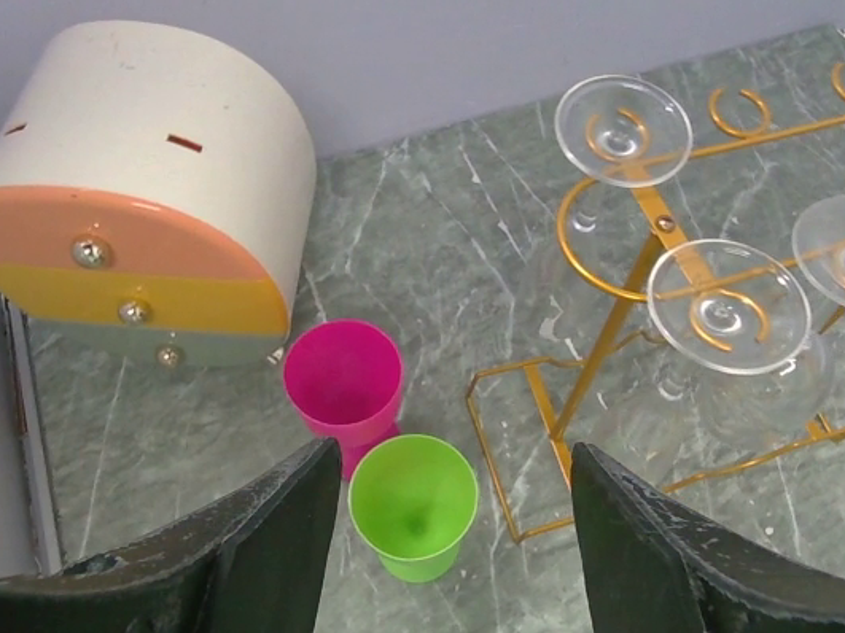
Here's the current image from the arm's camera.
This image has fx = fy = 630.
Input: The green cup at column 414, row 504 right of the gripper? Return JSON.
Output: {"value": false}
Input: Along the gripper's pointing direction, would the green cup at column 414, row 504 lie beyond a 10 inches advance? Return JSON.
Output: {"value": false}
